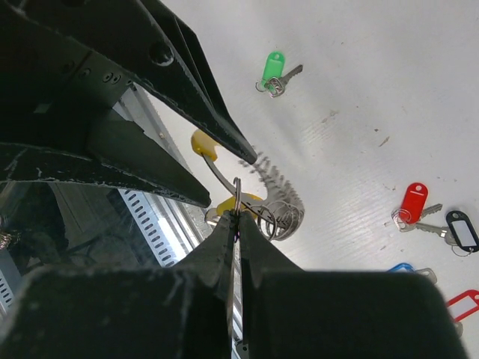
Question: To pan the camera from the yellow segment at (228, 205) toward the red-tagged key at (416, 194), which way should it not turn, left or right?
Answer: left

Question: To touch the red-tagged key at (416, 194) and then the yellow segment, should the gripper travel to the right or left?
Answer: left

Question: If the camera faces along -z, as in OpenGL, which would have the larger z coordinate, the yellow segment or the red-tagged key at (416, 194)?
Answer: the yellow segment

